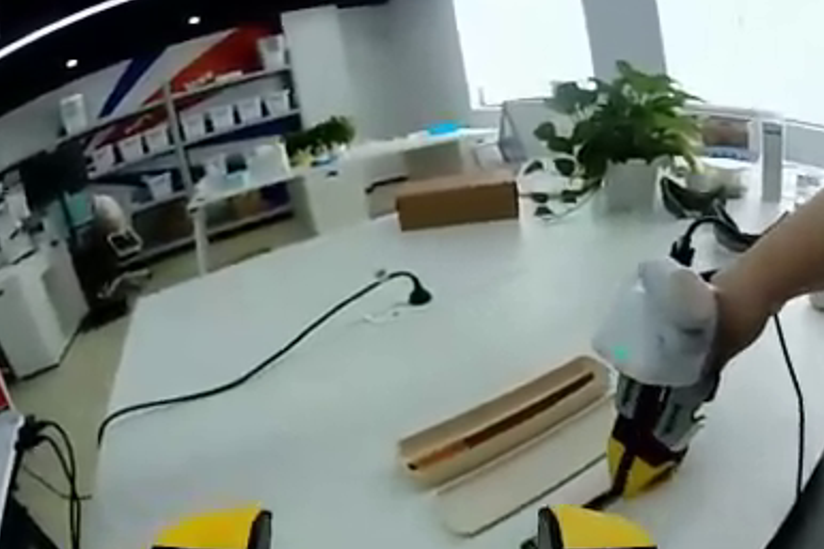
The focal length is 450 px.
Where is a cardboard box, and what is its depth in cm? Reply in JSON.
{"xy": [470, 197], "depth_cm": 106.8}
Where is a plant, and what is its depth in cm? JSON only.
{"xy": [628, 118], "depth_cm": 88.9}
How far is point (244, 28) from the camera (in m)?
4.863
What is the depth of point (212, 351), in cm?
70.0
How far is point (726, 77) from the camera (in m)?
1.920
